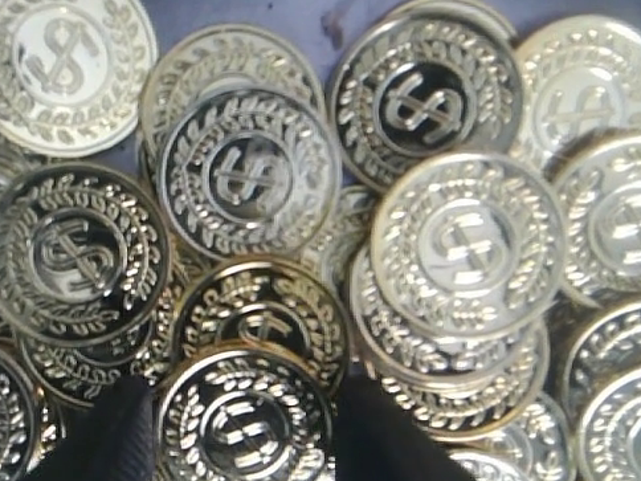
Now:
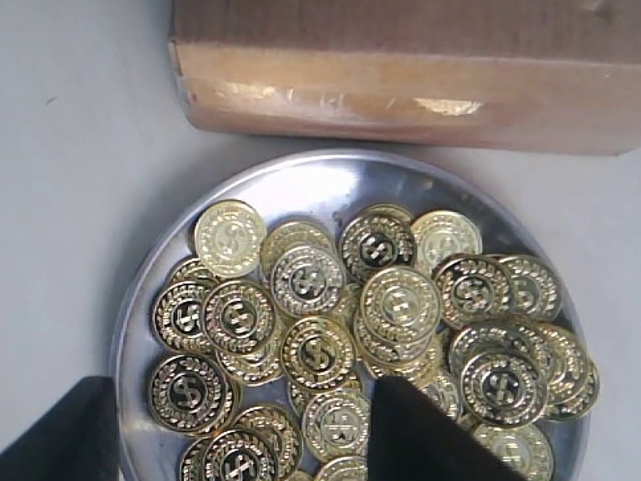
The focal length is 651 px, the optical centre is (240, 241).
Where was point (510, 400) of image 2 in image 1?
out of view
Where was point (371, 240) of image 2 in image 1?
[413, 82]
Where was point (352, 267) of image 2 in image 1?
[359, 147]
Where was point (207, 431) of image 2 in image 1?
out of view
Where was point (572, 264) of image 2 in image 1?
out of view
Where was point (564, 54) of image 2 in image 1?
out of view
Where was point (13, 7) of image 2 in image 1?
out of view
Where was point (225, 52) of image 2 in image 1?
out of view
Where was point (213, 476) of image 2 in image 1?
out of view
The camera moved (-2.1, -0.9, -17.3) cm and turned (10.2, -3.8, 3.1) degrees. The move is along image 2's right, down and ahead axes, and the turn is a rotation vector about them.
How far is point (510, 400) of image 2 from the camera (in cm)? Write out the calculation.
In image 1: out of view, so can't triangulate
Depth ≈ 27.7 cm
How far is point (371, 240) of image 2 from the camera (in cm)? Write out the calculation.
In image 1: (413, 82)
Lens distortion: small
Without the rotation = (413, 82) rotated by (-10.2, 3.8, -3.1) degrees = (449, 189)
Parallax in x = 449 − 371 = 78 px
Pixels from centre = 449 − 240 = 209 px
Depth = (focal length × move right − pixels from centre × move ahead) ÷ parallax = (651 × (-2.1) − 209 × (-17.3)) ÷ 78 = (-1367.1 − (-3615.7)) ÷ 78 = 2248.6 ÷ 78 = 28.8 cm
